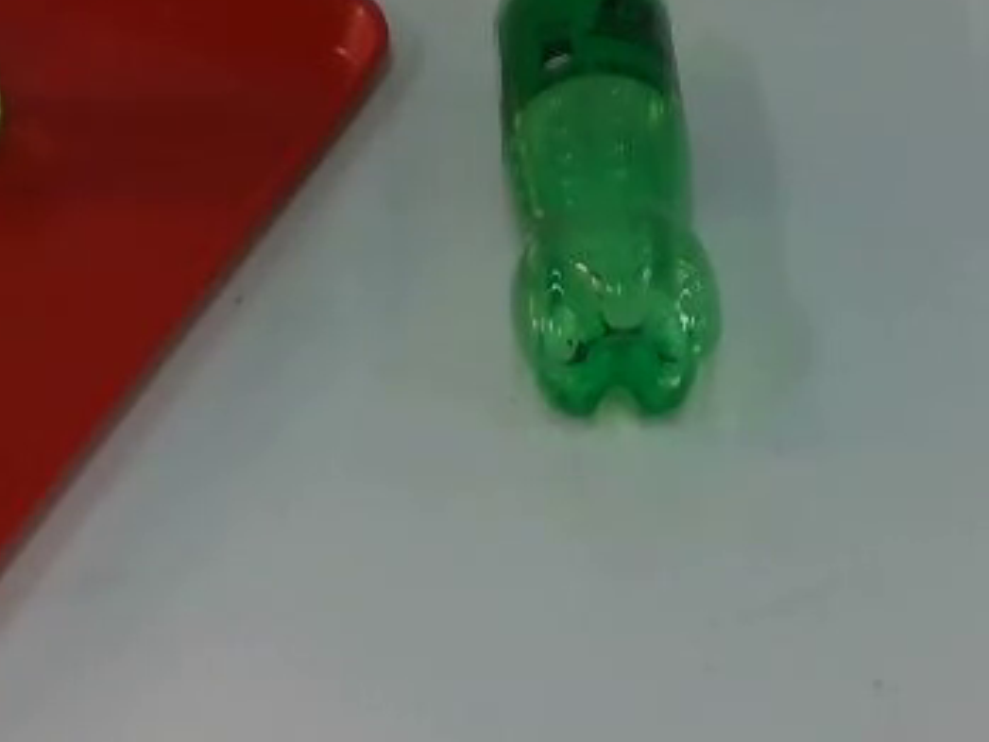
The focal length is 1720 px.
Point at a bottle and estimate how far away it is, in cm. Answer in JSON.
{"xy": [619, 312], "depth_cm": 47.8}
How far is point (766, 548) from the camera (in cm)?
47.9
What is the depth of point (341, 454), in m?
0.510
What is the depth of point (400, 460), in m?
0.507
